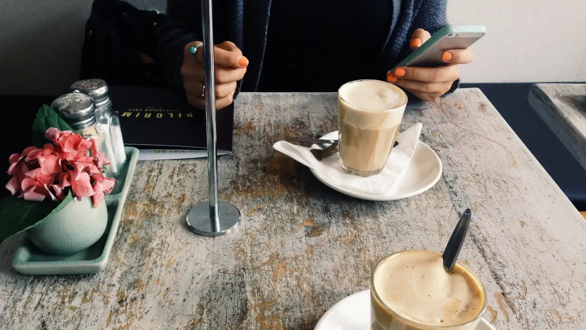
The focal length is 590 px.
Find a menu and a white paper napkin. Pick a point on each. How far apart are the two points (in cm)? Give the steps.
Menu: pixel (168, 123), depth ≈ 71.2 cm
White paper napkin: pixel (358, 181), depth ≈ 63.7 cm
Difference across the image ≈ 23.0 cm
Depth difference = 71.2 - 63.7 = 7.5 cm
Straight-line distance = sqrt(difference across the image^2 + depth difference^2) = sqrt(23.0^2 + 7.5^2) = 24.2 cm
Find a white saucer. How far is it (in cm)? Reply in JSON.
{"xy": [361, 314], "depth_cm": 49.5}
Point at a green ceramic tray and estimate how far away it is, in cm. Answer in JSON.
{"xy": [91, 254], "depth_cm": 54.0}
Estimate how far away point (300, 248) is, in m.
0.565
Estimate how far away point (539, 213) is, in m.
0.606
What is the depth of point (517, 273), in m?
0.541
